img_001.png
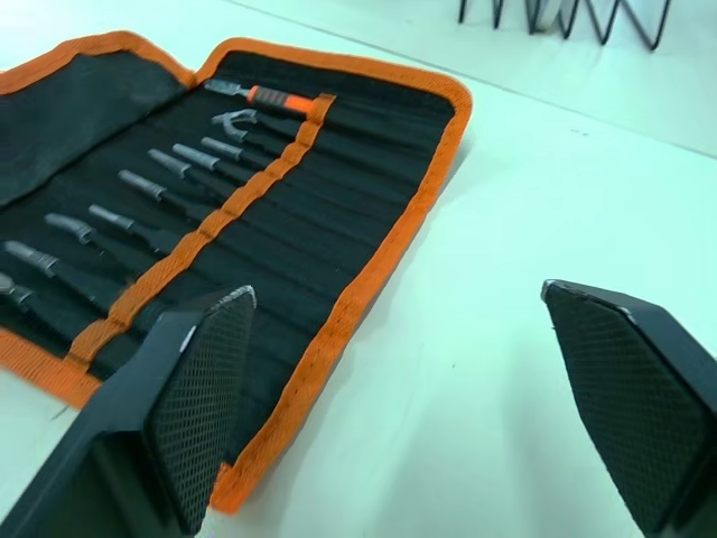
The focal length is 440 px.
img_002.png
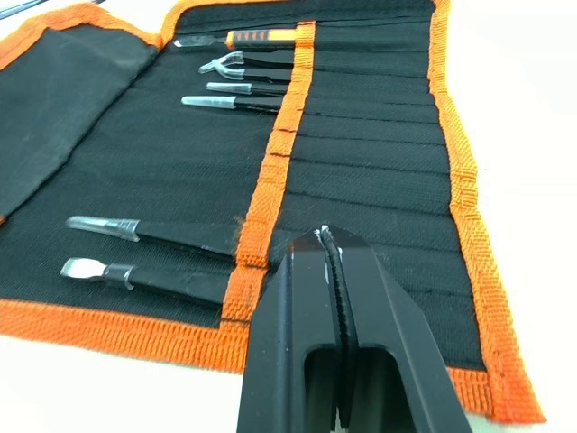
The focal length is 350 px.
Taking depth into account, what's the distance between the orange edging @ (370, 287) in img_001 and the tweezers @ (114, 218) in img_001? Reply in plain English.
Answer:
That's roughly 113 millimeters.
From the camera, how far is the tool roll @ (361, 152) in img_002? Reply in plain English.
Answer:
Looks like 137 millimeters.
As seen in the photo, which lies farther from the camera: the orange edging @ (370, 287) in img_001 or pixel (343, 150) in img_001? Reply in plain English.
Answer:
It would be pixel (343, 150) in img_001.
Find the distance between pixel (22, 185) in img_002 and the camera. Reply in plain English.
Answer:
The depth is 136 millimeters.
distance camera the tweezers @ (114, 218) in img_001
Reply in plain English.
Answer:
That's 187 millimeters.
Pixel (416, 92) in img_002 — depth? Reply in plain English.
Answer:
Approximately 167 millimeters.
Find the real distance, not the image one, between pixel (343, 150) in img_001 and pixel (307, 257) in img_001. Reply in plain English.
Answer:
Roughly 71 millimeters in a straight line.
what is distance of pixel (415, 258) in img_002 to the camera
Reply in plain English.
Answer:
The depth is 105 millimeters.
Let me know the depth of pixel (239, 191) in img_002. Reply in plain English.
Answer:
It's roughly 130 millimeters from the lens.
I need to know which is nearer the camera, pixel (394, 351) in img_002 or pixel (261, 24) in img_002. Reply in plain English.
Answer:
Pixel (394, 351) in img_002 is in front.
